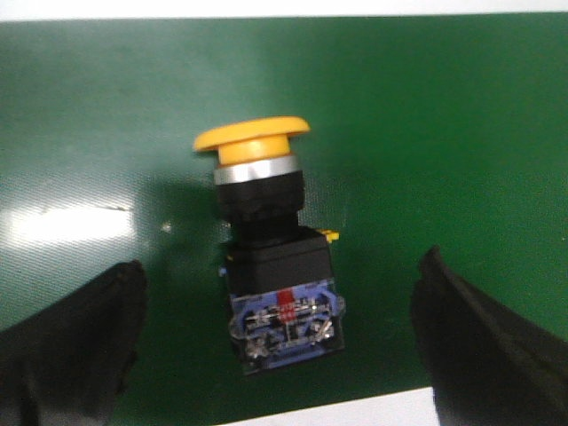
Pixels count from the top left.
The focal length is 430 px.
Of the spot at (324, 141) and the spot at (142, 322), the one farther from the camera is the spot at (324, 141).
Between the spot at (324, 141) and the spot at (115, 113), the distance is 0.078 meters.
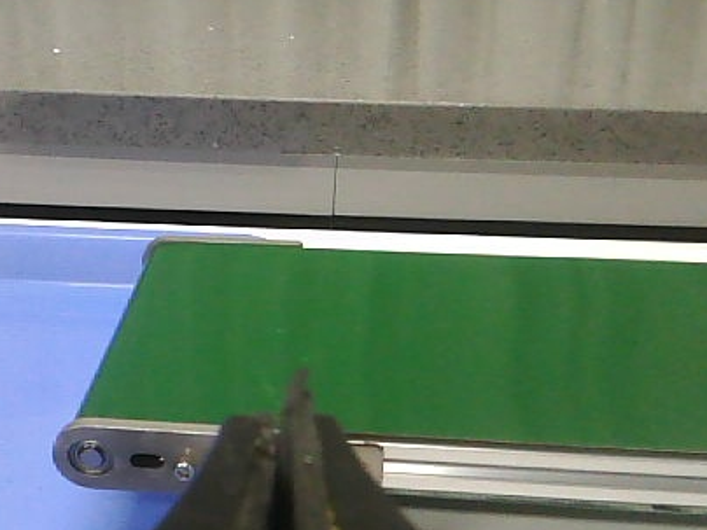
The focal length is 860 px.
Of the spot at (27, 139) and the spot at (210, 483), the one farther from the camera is the spot at (27, 139).
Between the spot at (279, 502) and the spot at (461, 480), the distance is 0.211 meters.
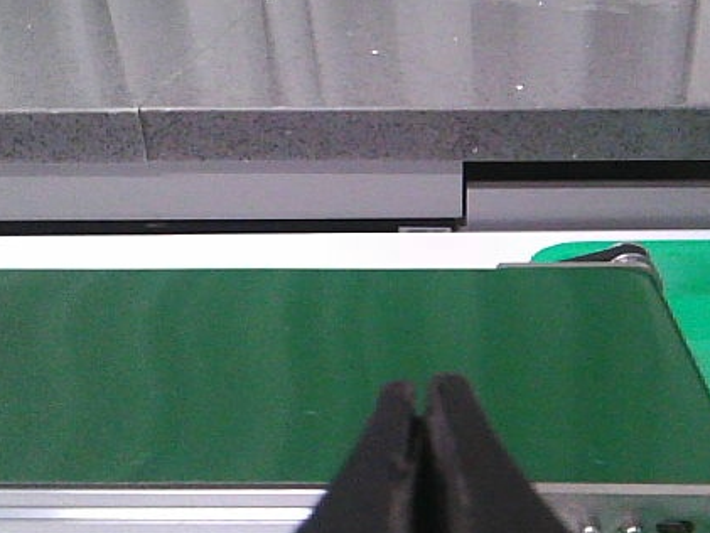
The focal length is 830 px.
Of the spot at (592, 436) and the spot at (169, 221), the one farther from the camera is the spot at (169, 221).
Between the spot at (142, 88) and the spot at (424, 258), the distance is 0.248 meters.
